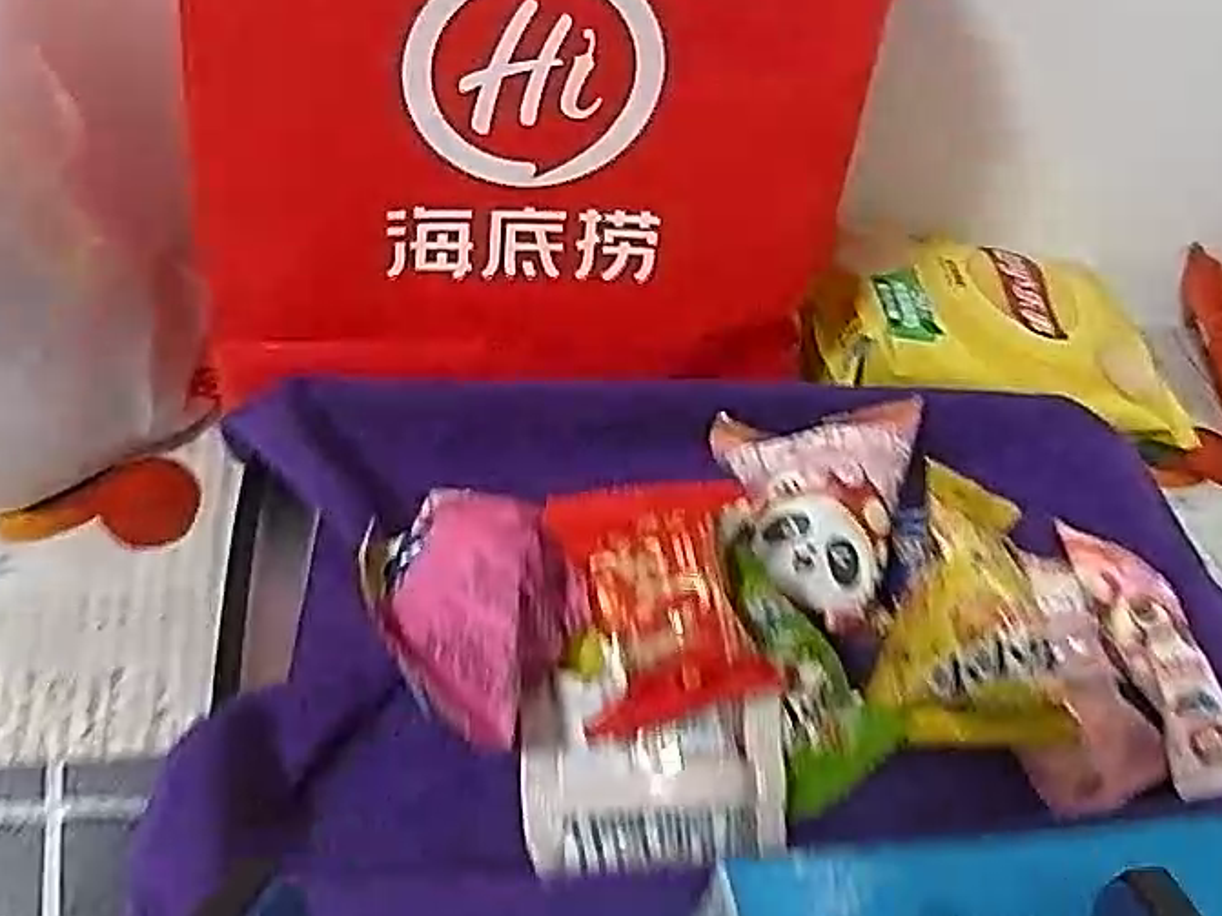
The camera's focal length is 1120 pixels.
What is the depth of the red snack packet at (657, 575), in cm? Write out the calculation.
Actual span ≈ 6.4 cm
Edges: (638, 487), (687, 715)
Apparent span = √((687 − 638)² + (715 − 487)²) = 233 px
Distance = focal length × actual span ÷ apparent span = 1120 × 6.4 ÷ 233 = 30.8 cm
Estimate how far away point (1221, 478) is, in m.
0.507
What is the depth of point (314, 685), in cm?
31.3
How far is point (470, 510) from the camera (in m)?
0.311
